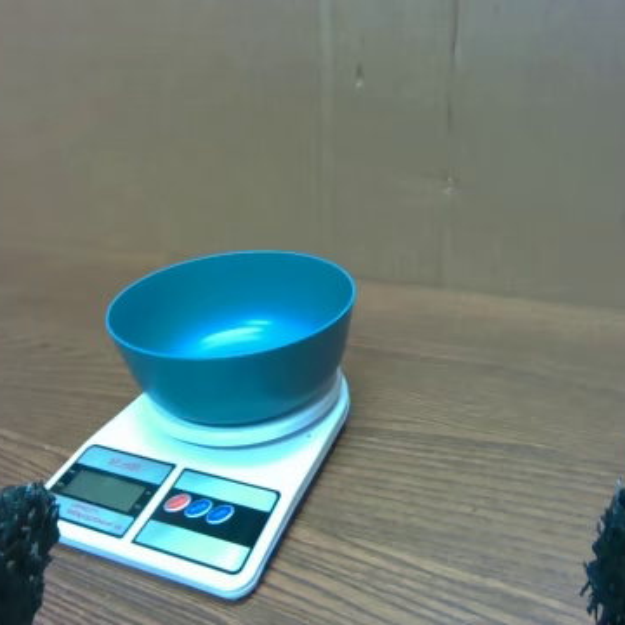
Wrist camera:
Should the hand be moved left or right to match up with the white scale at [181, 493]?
left

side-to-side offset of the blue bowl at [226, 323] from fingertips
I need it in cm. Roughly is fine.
left by 9 centimetres

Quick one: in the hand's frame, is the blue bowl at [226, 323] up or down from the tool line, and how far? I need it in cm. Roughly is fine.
down by 13 centimetres

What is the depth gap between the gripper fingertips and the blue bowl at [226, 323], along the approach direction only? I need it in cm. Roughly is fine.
35 centimetres

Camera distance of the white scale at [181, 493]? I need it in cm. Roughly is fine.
33 centimetres

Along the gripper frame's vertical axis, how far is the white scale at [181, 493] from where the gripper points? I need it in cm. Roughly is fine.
down by 17 centimetres

